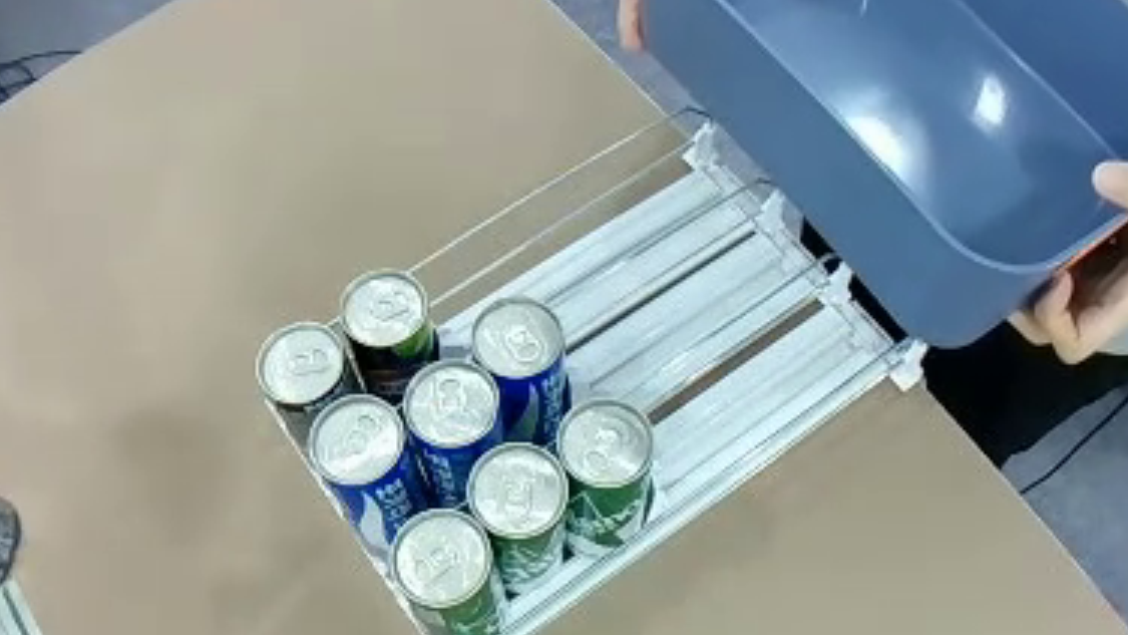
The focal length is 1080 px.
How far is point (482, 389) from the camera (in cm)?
57.6
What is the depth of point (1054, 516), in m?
1.65
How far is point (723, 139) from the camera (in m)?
0.81
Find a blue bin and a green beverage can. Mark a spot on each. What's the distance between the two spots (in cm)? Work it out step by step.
Blue bin: at (894, 37), depth ≈ 58.8 cm
Green beverage can: at (606, 443), depth ≈ 56.7 cm
Gap across the image ≈ 29.1 cm
Depth gap = 58.8 - 56.7 = 2.1 cm
Straight-line distance = √(gap across the image² + depth gap²) = √(29.1² + 2.1²) = 29.2 cm
